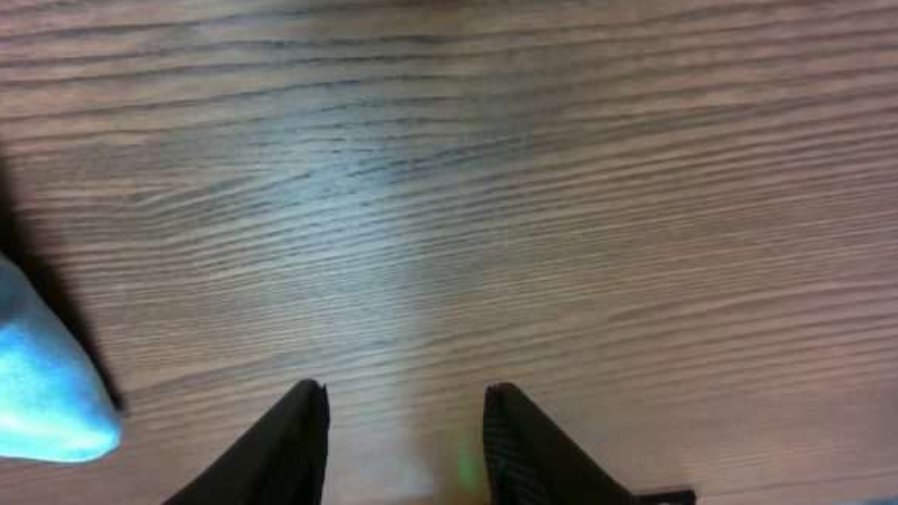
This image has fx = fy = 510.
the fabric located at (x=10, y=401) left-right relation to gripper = left
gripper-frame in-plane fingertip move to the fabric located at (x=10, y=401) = left 14.7 cm; down 6.7 cm
